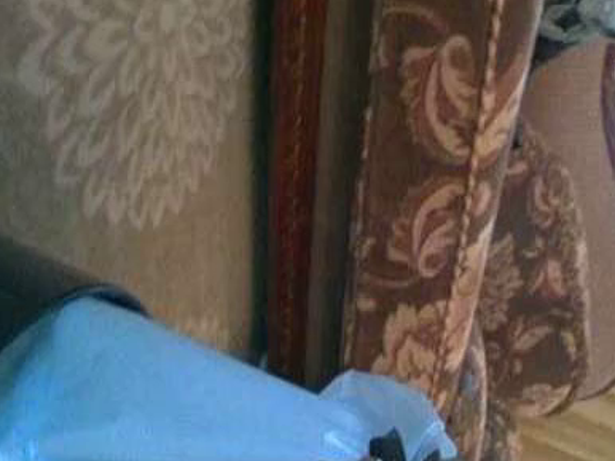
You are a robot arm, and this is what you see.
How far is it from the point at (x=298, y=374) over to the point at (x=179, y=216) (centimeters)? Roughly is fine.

About 39cm.

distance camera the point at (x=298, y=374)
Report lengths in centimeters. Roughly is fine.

About 110cm.

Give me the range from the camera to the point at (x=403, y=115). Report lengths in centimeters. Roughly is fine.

About 73cm.

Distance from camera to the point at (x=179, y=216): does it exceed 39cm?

Yes.

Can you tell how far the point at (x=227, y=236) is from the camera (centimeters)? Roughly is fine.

About 101cm.

